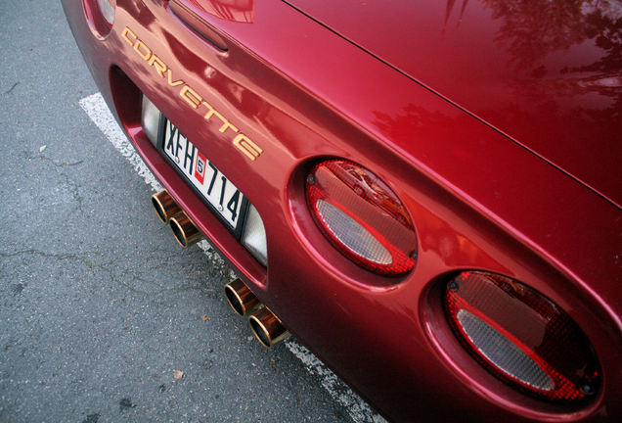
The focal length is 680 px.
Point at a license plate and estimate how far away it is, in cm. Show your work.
Pixel: (202, 175)
Edge pixels: (160, 123), (241, 220)
Span in the image = sqrt((241 - 160)^2 + (220 - 123)^2) = 126 px
Real span ≈ 22.5 cm
Distance = focal length * real span / span in the image = 680 * 22.5 / 126 = 121.4 cm
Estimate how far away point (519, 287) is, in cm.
89.4
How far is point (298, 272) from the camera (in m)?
1.061
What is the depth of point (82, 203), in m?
1.685
